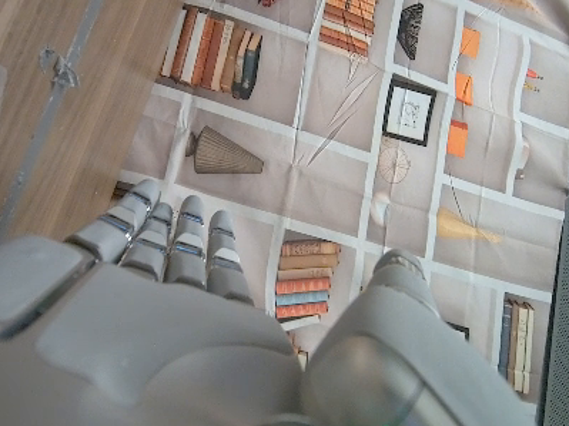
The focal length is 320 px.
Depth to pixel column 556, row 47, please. Approximately 78.5 centimeters.
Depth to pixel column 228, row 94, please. Approximately 54.7 centimeters.
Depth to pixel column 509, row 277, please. Approximately 70.7 centimeters.
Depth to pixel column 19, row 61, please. Approximately 16.9 centimeters.
